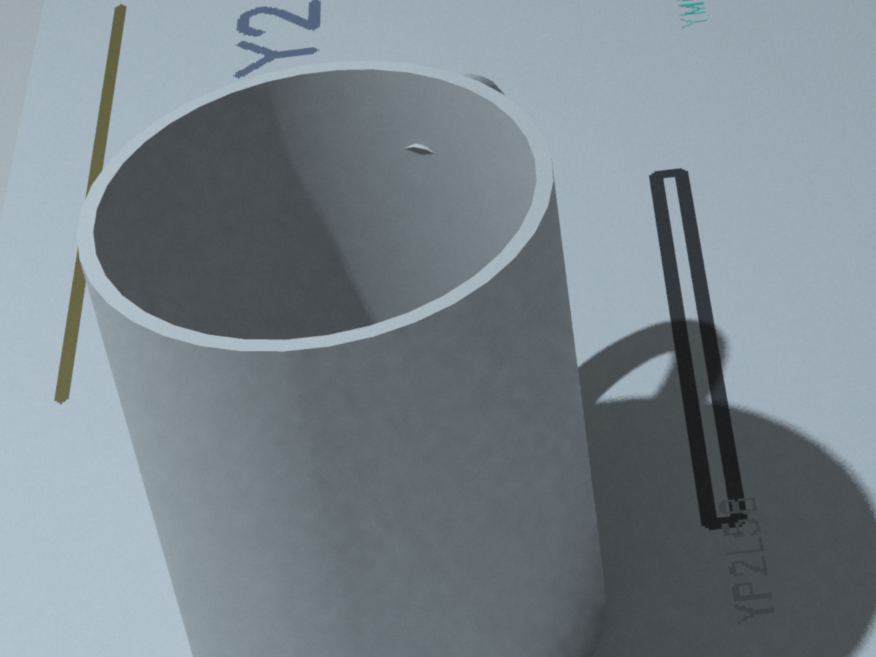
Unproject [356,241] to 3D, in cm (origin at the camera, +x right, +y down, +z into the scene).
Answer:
(-1.7, -1.8, 49.5)

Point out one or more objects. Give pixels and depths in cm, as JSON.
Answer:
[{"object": "mug", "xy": [364, 431], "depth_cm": 41.7}]

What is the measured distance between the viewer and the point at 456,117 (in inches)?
18.29

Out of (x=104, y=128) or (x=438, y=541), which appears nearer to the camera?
(x=438, y=541)

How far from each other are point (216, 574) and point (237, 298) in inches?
2.63

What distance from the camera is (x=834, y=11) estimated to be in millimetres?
658

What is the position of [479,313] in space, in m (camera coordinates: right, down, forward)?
(0.007, -0.003, 0.414)

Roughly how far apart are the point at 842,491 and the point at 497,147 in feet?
0.381

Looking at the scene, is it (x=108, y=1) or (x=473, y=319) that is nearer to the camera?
(x=473, y=319)

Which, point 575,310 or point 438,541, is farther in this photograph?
point 575,310

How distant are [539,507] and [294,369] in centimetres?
6.6

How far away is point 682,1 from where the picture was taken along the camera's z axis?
2.205 feet

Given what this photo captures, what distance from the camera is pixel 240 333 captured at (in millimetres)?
498

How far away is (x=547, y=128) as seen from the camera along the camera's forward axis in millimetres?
634

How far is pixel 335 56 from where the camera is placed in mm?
674

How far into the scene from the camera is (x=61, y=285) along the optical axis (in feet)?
1.998

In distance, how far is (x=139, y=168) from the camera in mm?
458

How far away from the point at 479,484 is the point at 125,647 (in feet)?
0.365
